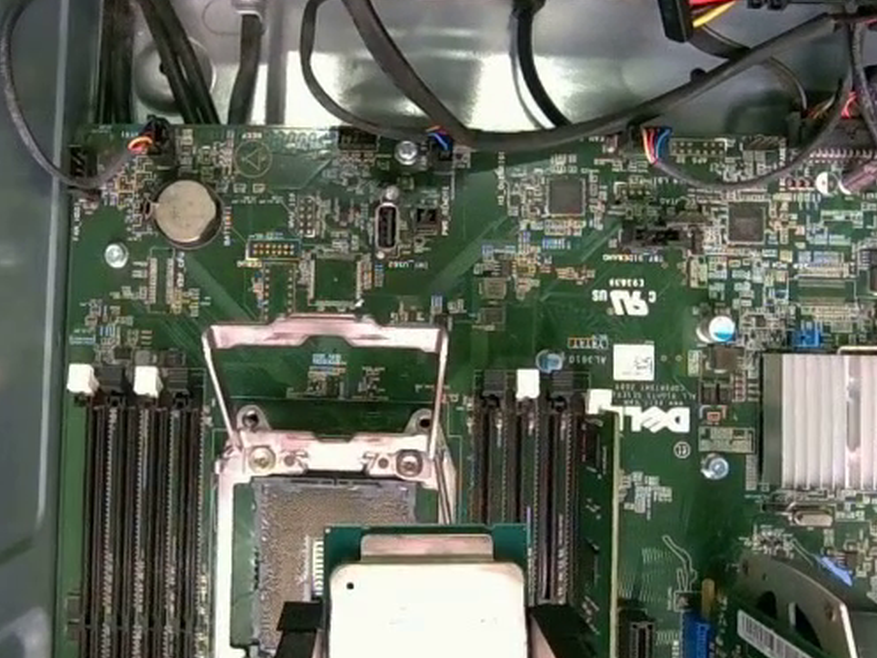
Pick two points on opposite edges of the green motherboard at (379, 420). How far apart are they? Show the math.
True span ≈ 22.6 cm
Opposite edges: (64, 420), (775, 420)
Span in pixels = 775 − 64 = 711 px
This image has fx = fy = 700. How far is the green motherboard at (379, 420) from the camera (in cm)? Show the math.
Distance from the camera = focal length × true span / span in pixels = 700 × 22.6 / 711 = 22.3 cm
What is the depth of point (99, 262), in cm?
23.0
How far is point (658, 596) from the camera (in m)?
0.221
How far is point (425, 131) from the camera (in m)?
0.220
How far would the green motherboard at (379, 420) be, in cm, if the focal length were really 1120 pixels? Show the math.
Distance from the camera = focal length × true span / span in pixels = 1120 × 22.6 / 711 = 35.6 cm
